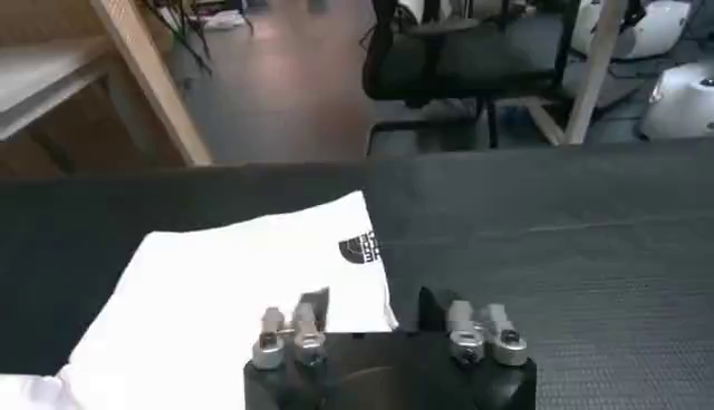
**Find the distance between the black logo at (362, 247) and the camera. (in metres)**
0.258

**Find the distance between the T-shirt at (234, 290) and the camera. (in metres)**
0.245

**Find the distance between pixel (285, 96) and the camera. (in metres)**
2.426

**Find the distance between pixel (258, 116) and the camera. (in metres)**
2.268

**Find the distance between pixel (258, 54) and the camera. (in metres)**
3.076

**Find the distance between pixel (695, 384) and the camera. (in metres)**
0.170

